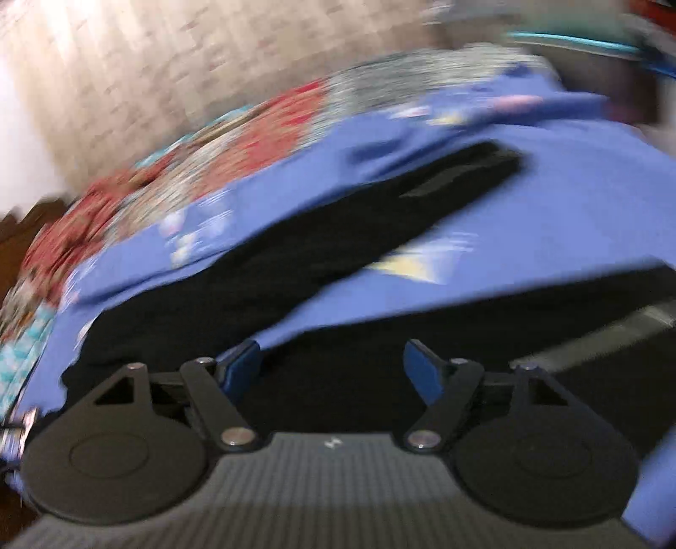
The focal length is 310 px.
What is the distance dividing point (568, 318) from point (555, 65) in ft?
2.039

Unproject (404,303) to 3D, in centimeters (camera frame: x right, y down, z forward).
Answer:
(5.9, 0.7, 31.1)

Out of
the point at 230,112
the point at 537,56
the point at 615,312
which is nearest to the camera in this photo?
the point at 615,312

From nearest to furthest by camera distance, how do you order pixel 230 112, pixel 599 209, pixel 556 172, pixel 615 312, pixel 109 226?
1. pixel 615 312
2. pixel 599 209
3. pixel 556 172
4. pixel 109 226
5. pixel 230 112

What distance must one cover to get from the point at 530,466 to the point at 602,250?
30.1 cm

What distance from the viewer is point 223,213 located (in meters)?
0.650

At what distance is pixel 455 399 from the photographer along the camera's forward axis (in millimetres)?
78

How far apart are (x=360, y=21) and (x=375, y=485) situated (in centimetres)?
145.9

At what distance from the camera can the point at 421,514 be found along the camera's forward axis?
43 mm

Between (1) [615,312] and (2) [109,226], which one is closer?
(1) [615,312]

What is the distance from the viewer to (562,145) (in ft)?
1.248

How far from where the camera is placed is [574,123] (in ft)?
1.304

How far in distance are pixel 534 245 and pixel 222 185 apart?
63.6 centimetres

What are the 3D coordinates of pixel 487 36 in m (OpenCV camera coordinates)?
(0.455, -0.804, 0.720)

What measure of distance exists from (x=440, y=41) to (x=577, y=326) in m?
1.352

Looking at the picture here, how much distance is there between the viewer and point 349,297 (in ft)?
1.146

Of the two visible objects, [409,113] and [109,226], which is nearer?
[409,113]

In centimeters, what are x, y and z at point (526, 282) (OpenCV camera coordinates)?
(16.4, -1.1, 26.3)

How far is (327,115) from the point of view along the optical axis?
2.420ft

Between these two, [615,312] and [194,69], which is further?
[194,69]

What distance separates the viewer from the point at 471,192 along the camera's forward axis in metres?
0.372

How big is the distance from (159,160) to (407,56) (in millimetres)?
1142

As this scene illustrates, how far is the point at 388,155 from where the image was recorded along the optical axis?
21.97 inches
